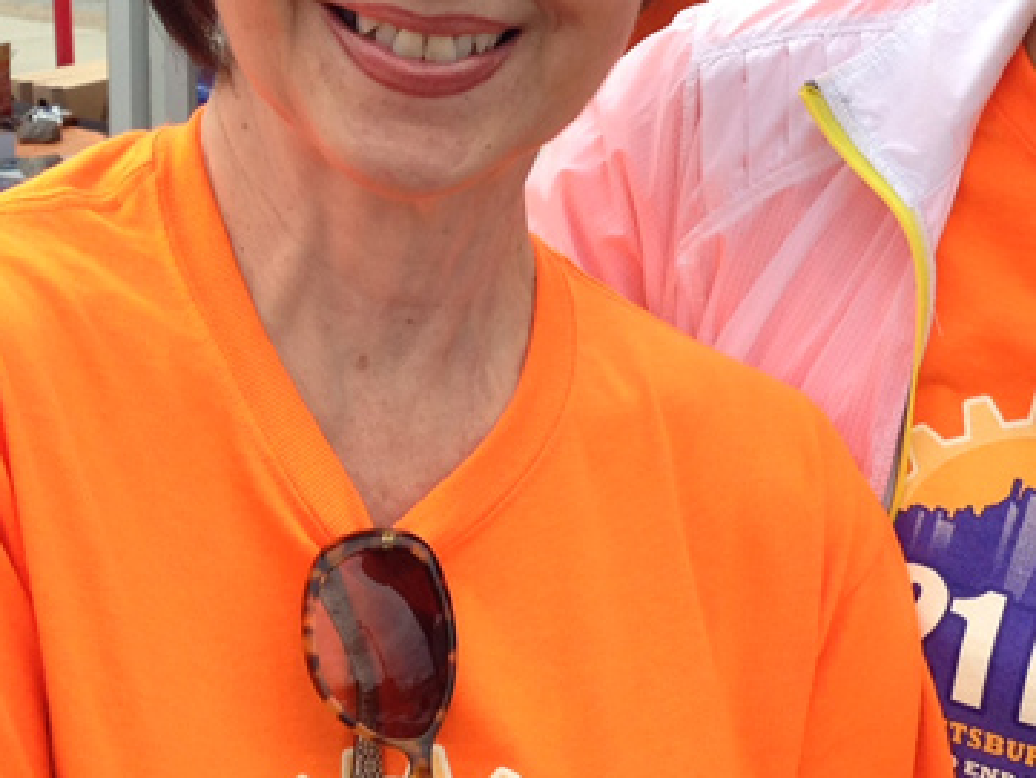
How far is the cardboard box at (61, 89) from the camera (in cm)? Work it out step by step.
Opposite edges: (14, 93), (108, 93)
Real size ≈ 22.4 cm
Apparent size = 108 - 14 = 94 px
Focal length ≈ 2210 px
Depth = focal length · real size / apparent size = 2210 · 22.4 / 94 = 526.6 cm
